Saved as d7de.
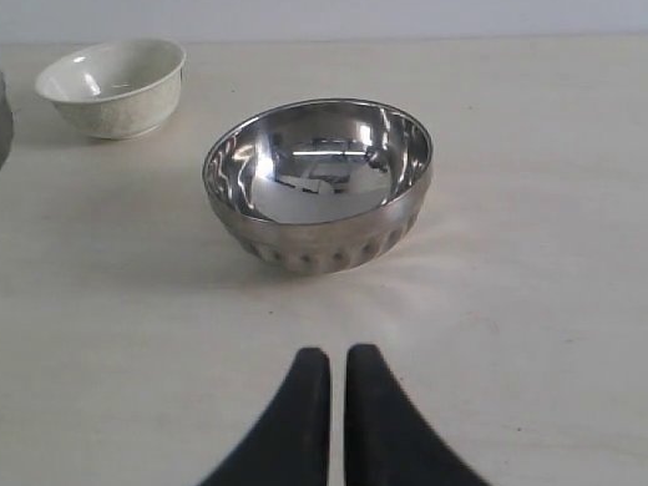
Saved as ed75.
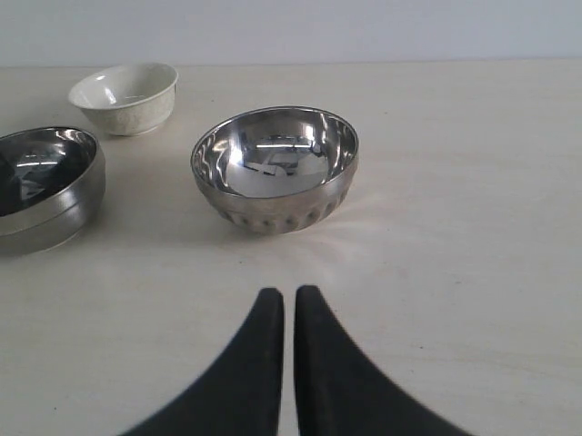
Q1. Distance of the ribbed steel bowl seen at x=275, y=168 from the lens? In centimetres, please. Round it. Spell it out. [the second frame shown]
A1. thirty-eight centimetres

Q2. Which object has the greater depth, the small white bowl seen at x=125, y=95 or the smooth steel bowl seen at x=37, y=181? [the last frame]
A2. the small white bowl

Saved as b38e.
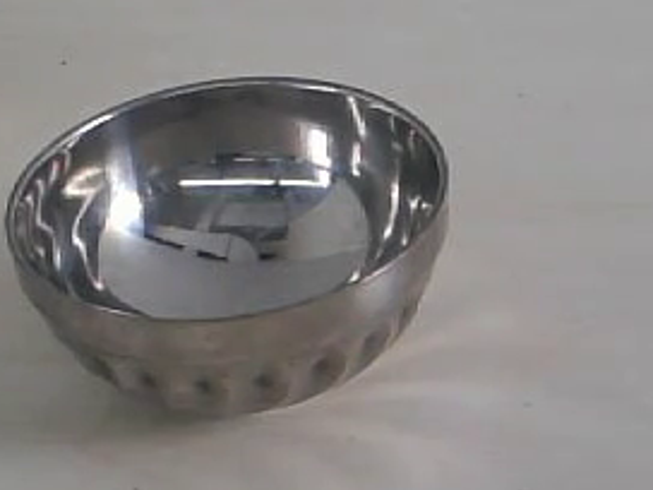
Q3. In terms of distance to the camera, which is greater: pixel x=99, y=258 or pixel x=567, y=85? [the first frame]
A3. pixel x=567, y=85

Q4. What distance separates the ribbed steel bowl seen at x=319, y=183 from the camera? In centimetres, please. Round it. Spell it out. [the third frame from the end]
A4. thirty-eight centimetres

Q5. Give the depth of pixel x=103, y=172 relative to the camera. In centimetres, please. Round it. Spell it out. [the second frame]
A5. forty centimetres

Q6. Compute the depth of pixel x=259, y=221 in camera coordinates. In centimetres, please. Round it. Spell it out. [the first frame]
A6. thirty-one centimetres

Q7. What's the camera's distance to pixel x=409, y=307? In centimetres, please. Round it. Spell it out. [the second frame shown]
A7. thirty-one centimetres

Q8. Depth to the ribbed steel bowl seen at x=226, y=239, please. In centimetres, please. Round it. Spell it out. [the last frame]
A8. thirty-eight centimetres

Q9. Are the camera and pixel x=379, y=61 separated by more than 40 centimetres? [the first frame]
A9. yes

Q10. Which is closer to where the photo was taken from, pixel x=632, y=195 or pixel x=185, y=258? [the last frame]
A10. pixel x=185, y=258

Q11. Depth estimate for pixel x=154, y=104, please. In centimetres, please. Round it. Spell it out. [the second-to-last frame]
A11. fifty-one centimetres

